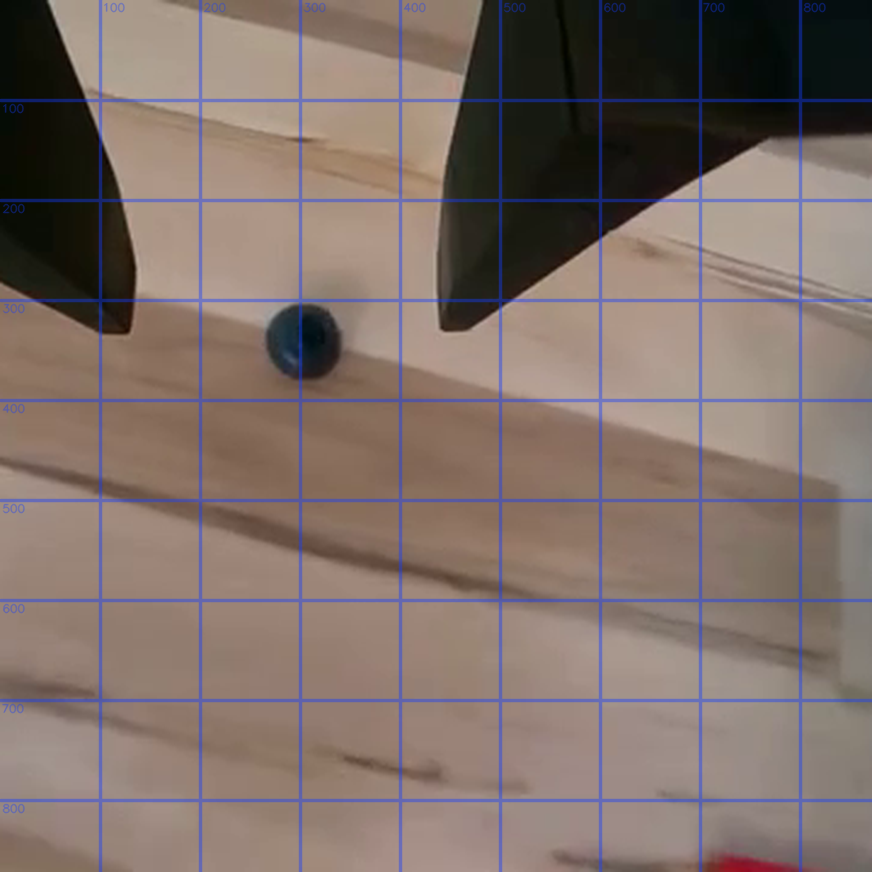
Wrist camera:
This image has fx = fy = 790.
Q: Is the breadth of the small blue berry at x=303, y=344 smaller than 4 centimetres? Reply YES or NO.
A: YES
